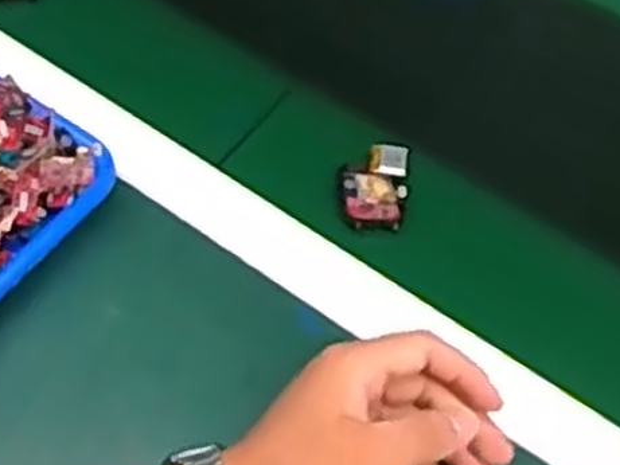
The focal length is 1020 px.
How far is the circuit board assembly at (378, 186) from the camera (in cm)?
61.0
